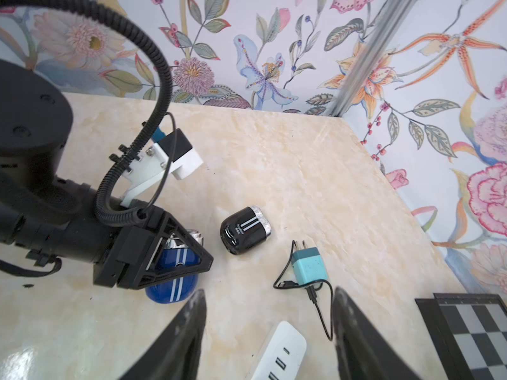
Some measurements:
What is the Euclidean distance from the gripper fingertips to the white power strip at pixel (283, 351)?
196 millimetres
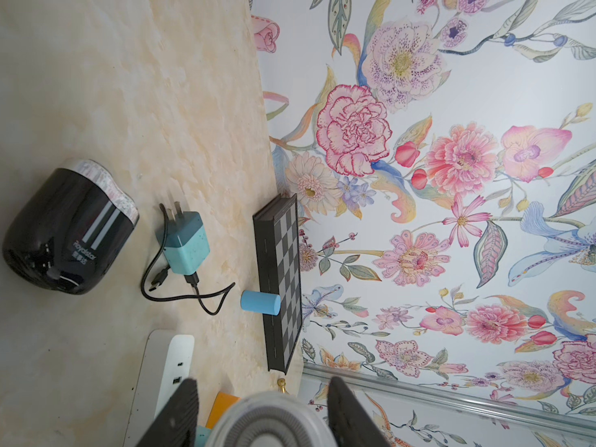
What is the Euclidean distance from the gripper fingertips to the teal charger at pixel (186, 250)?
174 millimetres
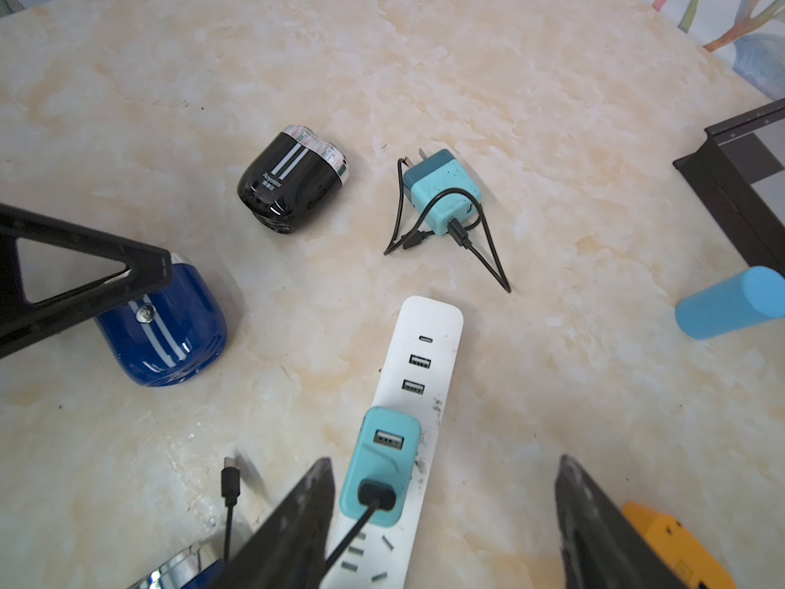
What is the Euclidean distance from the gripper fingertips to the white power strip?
138 millimetres
